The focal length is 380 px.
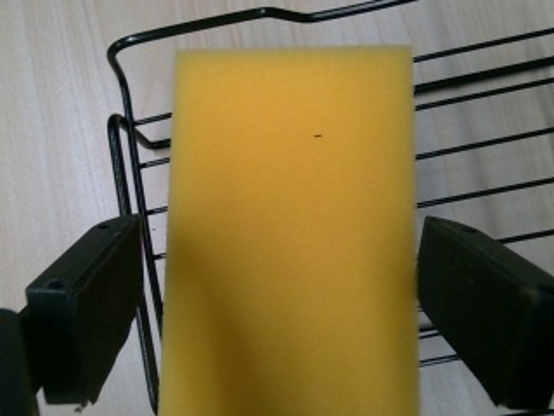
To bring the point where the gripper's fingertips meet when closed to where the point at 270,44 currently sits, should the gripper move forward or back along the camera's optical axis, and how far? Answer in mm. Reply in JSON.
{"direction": "forward", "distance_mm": 67}

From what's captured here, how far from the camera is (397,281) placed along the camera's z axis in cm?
9.4

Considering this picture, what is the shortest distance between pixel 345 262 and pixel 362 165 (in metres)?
0.03

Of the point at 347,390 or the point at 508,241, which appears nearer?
the point at 347,390

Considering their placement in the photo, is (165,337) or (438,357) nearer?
(165,337)

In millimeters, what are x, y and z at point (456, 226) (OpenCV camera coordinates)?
(41, 4, 90)

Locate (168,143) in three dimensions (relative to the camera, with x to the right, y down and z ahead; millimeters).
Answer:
(-51, -30, 172)

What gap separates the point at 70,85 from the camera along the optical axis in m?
0.18

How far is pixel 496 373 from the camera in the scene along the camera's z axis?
0.245 ft

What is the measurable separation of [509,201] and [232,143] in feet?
0.43

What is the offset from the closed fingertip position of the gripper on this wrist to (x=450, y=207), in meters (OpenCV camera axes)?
(0.078, -0.009, 0.060)

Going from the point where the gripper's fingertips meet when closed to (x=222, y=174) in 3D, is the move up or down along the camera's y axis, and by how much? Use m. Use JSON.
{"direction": "up", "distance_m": 0.018}

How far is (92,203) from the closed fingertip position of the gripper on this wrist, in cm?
10.4

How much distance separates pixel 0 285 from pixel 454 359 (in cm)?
20.7

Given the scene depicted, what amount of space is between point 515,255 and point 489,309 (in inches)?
0.47

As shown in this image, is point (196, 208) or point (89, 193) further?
point (89, 193)

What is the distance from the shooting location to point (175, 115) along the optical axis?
108 millimetres

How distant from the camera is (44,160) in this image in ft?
0.57

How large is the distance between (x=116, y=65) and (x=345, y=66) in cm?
8.0

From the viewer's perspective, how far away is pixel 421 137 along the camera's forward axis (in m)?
0.17

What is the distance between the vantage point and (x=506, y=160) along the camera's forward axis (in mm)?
174

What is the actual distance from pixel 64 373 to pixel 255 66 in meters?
0.09

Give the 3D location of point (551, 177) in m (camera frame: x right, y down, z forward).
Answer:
(0.118, -0.013, 0.173)

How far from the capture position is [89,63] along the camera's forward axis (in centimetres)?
17.8

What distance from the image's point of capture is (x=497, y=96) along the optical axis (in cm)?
17.7
